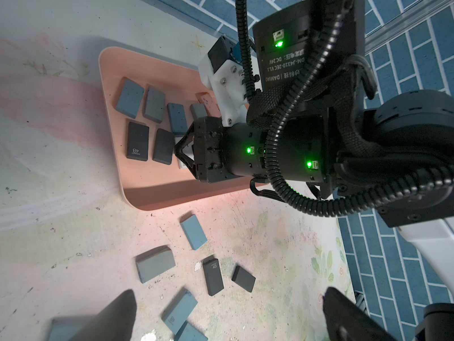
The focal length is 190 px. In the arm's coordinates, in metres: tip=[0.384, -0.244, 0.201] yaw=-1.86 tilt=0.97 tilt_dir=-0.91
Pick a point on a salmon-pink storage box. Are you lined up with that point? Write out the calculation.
Salmon-pink storage box: pixel (151, 188)
Going straight down, the gripper lands at: (130, 260)
Offset right in the image ≈ 0.016 m
Offset up in the image ≈ 0.086 m
Image right, in the arm's axes = (cos(yaw), sin(yaw)) = (cos(-1.86), sin(-1.86)) = (-0.285, -0.958)
Image up, in the arm's axes = (-sin(yaw), cos(yaw)) = (0.958, -0.285)
Move = offset right · image right + offset up · image up = 0.016 · (-0.285, -0.958) + 0.086 · (0.958, -0.285) = (0.078, -0.040) m
Target = tip + move = (0.384, -0.244) + (0.078, -0.040) = (0.462, -0.284) m
Distance to move = √(0.078² + (-0.040)²) = 0.088 m
Lined up (within 0.02 m)? 0.088 ≥ 0.02, so no
